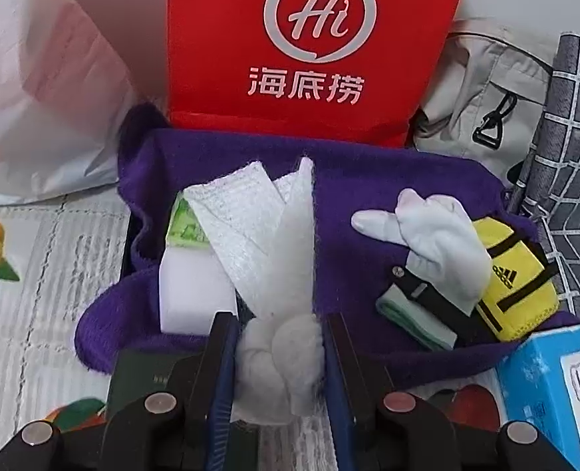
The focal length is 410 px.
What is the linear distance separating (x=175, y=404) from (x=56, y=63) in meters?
0.239

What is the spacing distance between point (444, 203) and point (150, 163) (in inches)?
9.50

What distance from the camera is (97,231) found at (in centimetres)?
30.6

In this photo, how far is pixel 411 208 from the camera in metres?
0.315

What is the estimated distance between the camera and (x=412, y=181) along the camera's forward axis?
0.392 meters

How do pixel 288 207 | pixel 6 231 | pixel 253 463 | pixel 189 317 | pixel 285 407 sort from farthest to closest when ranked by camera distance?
pixel 6 231
pixel 189 317
pixel 253 463
pixel 288 207
pixel 285 407

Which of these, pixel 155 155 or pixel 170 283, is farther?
pixel 155 155

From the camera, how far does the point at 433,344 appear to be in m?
0.289

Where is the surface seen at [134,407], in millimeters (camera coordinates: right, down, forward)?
(-32, 36, 76)

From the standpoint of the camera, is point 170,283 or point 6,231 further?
point 6,231

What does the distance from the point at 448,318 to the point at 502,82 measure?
0.781ft

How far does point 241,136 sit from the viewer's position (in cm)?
34.9

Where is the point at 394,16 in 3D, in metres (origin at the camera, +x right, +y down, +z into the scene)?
(0.082, -0.169, 0.278)

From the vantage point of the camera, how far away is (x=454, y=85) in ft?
1.215

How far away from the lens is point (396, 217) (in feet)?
1.054

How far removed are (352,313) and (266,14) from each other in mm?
232

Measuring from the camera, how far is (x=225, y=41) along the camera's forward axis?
284 mm

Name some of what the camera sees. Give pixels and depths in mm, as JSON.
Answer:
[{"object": "yellow sock", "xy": [514, 292], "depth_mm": 297}, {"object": "purple towel", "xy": [351, 185], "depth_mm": 378}, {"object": "blue box", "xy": [567, 405], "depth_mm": 219}, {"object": "banded white sponge pack", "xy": [191, 285], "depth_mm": 242}, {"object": "knotted white foam wrap", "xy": [278, 285], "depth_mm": 122}, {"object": "beige bag", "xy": [491, 92], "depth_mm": 364}]
